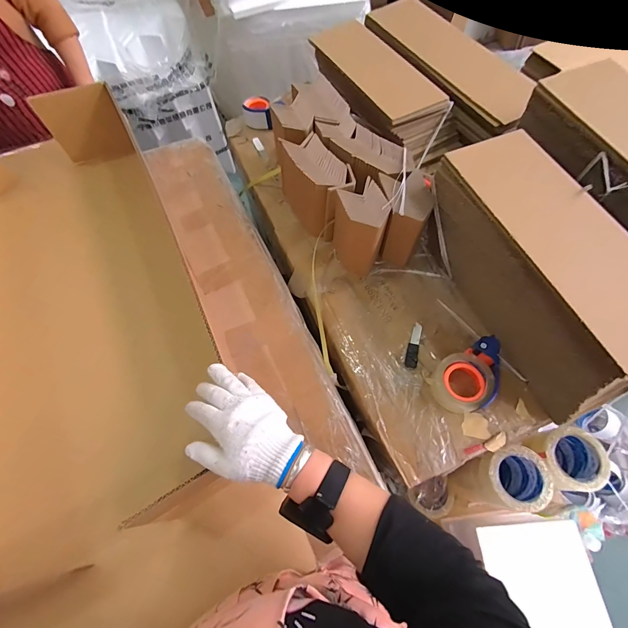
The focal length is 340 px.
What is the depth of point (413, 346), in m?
0.693
